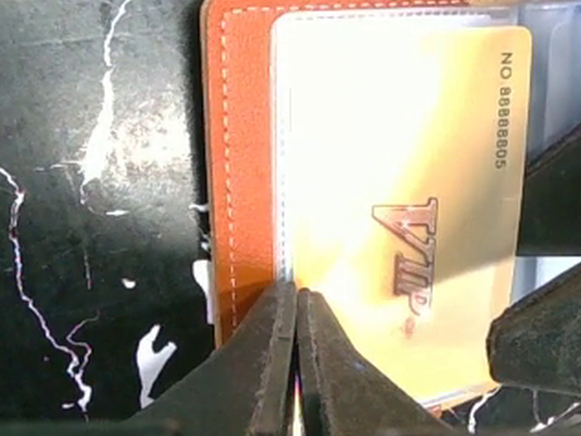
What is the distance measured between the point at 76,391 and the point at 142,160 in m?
0.046

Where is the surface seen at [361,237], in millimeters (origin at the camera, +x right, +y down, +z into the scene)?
(15, 4, 150)

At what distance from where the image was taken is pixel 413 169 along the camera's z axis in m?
0.149

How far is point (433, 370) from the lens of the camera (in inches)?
6.62

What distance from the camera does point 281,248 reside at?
145 millimetres

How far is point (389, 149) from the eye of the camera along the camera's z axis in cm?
14.6

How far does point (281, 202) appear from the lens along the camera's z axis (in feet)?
0.465

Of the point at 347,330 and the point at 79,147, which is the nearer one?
the point at 79,147

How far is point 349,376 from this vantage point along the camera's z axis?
0.095 m

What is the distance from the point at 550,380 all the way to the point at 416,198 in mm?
46

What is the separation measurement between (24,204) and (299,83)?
0.177 feet

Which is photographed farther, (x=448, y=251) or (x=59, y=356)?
(x=448, y=251)

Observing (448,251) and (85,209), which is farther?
(448,251)

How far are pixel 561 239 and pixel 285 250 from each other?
6.7 centimetres

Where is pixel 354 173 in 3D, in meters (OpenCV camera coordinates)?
(0.013, -0.009, 0.145)

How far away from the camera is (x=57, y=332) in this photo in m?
0.132

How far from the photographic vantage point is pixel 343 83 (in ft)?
0.454

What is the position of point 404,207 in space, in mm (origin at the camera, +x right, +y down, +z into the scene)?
(24, -2, 151)

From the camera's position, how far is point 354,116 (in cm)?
14.1

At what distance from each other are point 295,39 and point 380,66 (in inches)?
0.73
